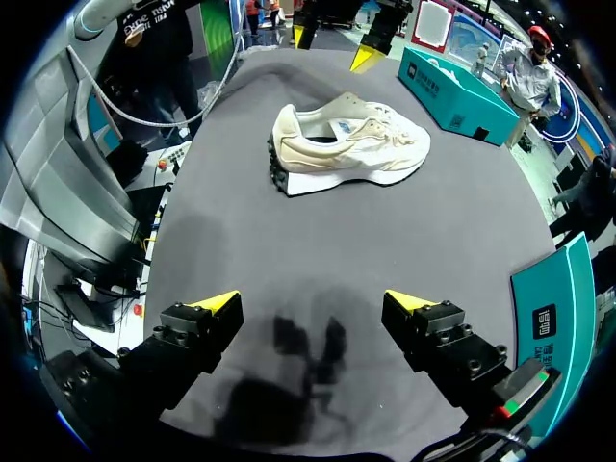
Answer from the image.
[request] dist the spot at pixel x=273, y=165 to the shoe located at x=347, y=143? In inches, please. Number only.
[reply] 4.3
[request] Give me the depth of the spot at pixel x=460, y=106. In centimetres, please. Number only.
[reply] 34.6
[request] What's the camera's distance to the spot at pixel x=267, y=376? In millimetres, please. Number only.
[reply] 179
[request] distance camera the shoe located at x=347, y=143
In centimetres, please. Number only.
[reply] 24.0
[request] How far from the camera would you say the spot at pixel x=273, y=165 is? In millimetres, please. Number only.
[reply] 282
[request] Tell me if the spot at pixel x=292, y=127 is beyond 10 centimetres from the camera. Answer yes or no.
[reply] yes
